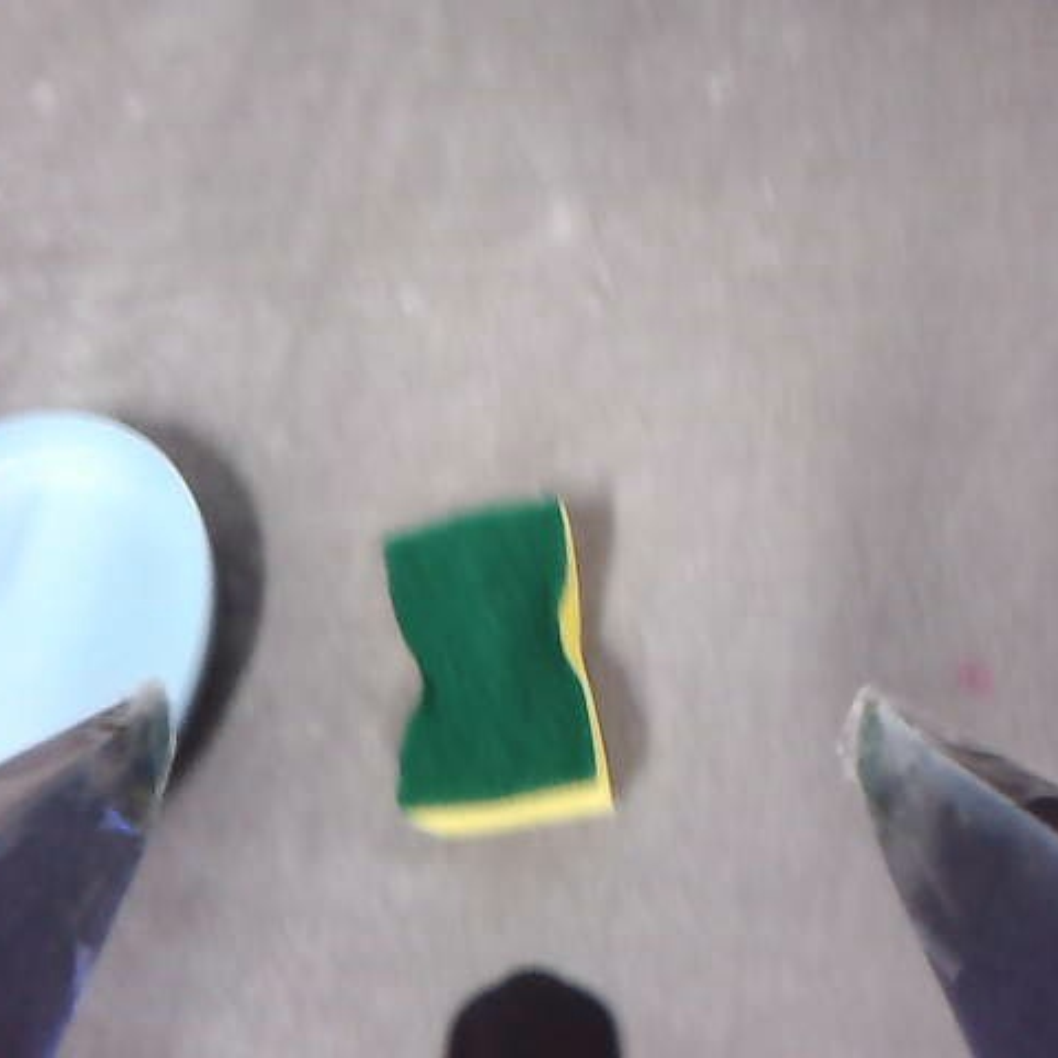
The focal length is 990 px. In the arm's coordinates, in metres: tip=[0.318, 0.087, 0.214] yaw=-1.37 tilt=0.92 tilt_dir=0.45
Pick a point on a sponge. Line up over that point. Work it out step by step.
Sponge: at (497, 664)
Spot straight below the gripper: (713, 924)
Offset right in the picture ≈ -0.058 m
Offset up in the picture ≈ 0.076 m
Picture right, in the arm's axes = (cos(yaw), sin(yaw)) = (cos(-1.37), sin(-1.37)) = (0.199, -0.980)
Picture up, in the arm's axes = (-sin(yaw), cos(yaw)) = (0.980, 0.199)
Move = offset right × picture right + offset up × picture up = -0.058 × (0.199, -0.980) + 0.076 × (0.980, 0.199) = (0.063, 0.072) m
Target = tip + move = (0.318, 0.087) + (0.063, 0.072) = (0.381, 0.159) m
Length of the move = √(0.063² + 0.072²) = 0.096 m
Lined up already (within 0.02 m)? 0.096 ≥ 0.02, so no
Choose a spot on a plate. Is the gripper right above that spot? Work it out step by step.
Plate: at (18, 598)
Spot straight below the gripper: (713, 924)
Offset right in the picture ≈ -0.292 m
Offset up in the picture ≈ 0.142 m
Picture right, in the arm's axes = (cos(yaw), sin(yaw)) = (cos(-1.37), sin(-1.37)) = (0.199, -0.980)
Picture up, in the arm's axes = (-sin(yaw), cos(yaw)) = (0.980, 0.199)
Move = offset right × picture right + offset up × picture up = -0.292 × (0.199, -0.980) + 0.142 × (0.980, 0.199) = (0.081, 0.314) m
Target = tip + move = (0.318, 0.087) + (0.081, 0.314) = (0.399, 0.401) m
Length of the move = √(0.081² + 0.314²) = 0.324 m
Lined up (within 0.02 m)? 0.324 ≥ 0.02, so no
